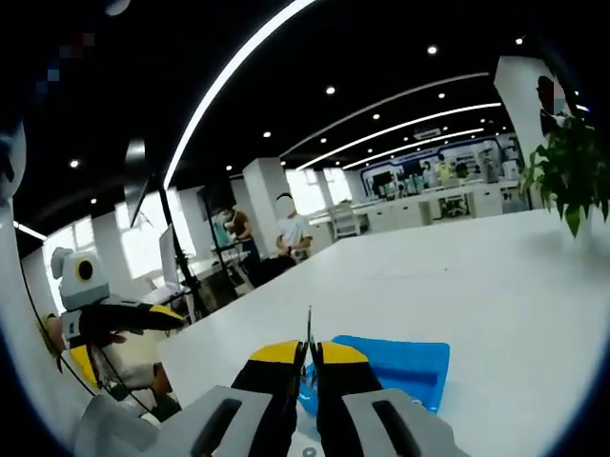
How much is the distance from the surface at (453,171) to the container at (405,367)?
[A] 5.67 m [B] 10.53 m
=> A
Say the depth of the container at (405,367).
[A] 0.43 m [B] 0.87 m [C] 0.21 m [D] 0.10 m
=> C
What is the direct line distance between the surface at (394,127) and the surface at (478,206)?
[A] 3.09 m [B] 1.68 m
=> A
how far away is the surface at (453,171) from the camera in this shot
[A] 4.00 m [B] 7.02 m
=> A
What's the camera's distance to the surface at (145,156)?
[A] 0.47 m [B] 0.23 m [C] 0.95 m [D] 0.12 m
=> A
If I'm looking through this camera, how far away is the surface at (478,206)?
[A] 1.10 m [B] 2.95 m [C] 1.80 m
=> C
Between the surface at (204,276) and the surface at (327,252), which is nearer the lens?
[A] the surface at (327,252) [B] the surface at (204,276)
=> A
